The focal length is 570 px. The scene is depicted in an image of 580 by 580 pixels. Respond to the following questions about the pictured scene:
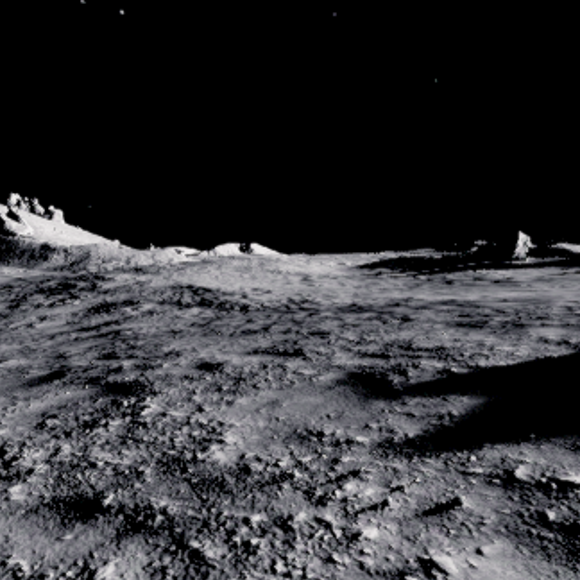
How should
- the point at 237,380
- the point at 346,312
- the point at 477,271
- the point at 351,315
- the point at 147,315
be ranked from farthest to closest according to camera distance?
the point at 477,271
the point at 147,315
the point at 346,312
the point at 351,315
the point at 237,380

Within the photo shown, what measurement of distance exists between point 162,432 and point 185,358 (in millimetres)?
3558

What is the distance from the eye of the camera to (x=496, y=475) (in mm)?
2650

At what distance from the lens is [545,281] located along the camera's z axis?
24672mm

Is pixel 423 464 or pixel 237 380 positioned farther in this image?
pixel 237 380

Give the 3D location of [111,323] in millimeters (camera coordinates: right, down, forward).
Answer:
(-4759, 1001, 16161)

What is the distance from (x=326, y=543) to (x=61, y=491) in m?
1.64

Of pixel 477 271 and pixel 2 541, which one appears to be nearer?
pixel 2 541

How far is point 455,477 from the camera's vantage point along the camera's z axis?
8.82 feet

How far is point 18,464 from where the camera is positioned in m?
3.68

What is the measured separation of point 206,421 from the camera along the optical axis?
427 centimetres

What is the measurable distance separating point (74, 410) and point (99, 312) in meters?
15.2

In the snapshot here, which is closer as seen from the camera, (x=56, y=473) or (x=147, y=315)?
(x=56, y=473)

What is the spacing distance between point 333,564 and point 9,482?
2197 millimetres

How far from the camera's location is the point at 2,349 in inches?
455

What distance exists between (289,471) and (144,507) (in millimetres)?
750

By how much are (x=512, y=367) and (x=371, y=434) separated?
2147 mm

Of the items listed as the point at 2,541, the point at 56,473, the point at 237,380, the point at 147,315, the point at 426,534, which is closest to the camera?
the point at 426,534

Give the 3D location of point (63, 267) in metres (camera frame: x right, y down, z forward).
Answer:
(-19.83, -1.62, 53.81)

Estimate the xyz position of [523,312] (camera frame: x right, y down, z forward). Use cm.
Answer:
(415, 43, 977)

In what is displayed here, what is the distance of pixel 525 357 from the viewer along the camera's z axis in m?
5.52

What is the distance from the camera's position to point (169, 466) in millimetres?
3335

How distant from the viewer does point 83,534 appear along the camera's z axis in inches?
99.9
